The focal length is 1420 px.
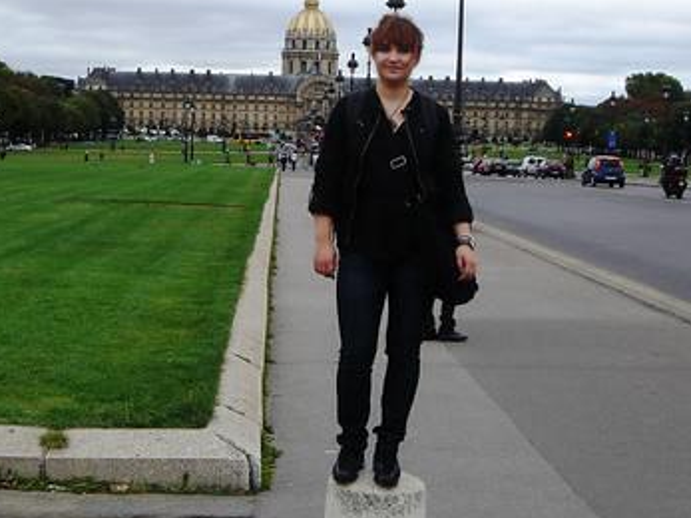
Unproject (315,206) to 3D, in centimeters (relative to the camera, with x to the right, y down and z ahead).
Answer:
(-13, -23, 616)

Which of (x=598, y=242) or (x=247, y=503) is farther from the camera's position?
(x=598, y=242)

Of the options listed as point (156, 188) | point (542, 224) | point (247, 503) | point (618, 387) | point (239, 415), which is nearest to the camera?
point (247, 503)

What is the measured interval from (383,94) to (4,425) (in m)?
3.22

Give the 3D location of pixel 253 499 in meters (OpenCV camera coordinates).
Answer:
(-0.47, 1.24, 7.36)

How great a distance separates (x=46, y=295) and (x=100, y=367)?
15.2ft

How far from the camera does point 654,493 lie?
772cm

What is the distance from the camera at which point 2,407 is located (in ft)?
27.9

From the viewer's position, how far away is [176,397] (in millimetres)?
9024

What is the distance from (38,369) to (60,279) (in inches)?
249

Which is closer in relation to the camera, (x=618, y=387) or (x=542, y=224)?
(x=618, y=387)

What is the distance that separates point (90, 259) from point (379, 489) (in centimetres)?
1390

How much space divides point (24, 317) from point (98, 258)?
6.87 metres

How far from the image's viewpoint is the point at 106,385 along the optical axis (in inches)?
373

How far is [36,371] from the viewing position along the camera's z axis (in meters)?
9.95

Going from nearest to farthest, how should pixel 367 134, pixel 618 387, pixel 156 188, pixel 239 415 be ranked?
pixel 367 134
pixel 239 415
pixel 618 387
pixel 156 188

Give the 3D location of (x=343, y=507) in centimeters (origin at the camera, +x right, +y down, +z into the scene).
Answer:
(-1, 99, 573)

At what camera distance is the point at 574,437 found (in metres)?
9.07

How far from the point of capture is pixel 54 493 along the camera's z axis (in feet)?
23.7

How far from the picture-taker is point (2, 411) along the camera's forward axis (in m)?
8.35

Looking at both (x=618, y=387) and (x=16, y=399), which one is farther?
(x=618, y=387)

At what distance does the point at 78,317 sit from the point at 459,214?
24.2 ft

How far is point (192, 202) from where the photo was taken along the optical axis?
38.4 meters
